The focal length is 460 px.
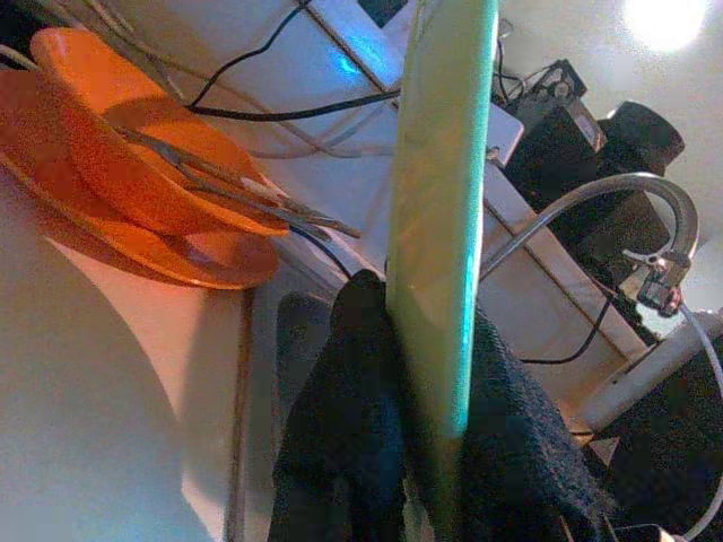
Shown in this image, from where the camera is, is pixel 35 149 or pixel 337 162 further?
pixel 337 162

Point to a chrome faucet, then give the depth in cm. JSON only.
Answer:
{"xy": [635, 181], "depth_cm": 50.0}

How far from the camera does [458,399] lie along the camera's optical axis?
0.200 ft

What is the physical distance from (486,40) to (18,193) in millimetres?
261

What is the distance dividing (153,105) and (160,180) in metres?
0.155

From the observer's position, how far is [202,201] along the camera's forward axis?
0.836 ft

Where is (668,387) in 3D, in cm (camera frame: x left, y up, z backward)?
(-42.2, -15.4, -62.6)

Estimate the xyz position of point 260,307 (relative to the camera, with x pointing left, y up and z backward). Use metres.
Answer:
(0.082, -0.025, -0.359)

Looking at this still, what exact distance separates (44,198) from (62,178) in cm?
2.9

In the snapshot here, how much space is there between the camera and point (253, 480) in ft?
0.713

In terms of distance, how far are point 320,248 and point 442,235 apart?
1.689 feet

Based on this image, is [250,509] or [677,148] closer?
[250,509]

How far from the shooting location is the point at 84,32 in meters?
0.300

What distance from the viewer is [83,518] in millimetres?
150

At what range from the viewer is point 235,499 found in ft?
0.665

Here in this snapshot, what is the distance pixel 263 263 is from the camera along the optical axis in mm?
390

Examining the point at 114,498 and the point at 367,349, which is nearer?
the point at 367,349

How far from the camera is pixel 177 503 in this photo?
7.17 inches
